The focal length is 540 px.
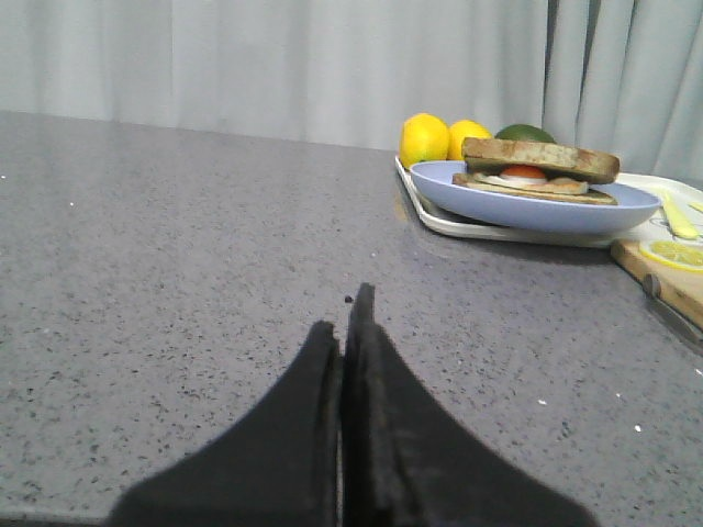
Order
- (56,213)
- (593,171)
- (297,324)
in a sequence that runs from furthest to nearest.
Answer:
(593,171) → (56,213) → (297,324)

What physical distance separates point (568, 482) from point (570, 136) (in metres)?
0.666

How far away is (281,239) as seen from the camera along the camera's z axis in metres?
0.429

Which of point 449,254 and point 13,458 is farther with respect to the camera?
point 449,254

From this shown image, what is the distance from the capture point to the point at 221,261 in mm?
379

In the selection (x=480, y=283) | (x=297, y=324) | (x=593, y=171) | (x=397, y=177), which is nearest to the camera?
(x=297, y=324)

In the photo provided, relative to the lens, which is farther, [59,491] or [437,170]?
[437,170]

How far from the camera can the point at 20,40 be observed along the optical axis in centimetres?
71.7

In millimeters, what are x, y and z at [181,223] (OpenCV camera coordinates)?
(-139, -13, 440)

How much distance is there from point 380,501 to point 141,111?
2.565 ft

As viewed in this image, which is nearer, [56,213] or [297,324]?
[297,324]

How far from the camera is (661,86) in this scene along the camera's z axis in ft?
2.498

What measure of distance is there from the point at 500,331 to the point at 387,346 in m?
0.238

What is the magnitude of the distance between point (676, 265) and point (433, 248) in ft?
0.590

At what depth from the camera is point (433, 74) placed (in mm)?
749

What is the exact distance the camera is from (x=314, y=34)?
28.55 inches

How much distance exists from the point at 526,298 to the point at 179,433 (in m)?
0.247

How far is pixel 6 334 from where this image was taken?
274 millimetres

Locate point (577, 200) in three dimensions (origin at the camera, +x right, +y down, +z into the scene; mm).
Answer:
(196, -34, 472)

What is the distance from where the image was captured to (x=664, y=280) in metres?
0.389

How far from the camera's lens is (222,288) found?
0.343 m

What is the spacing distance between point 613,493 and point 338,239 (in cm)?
27.1

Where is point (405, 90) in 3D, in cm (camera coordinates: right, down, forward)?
(7.5, -20.9, 75.9)
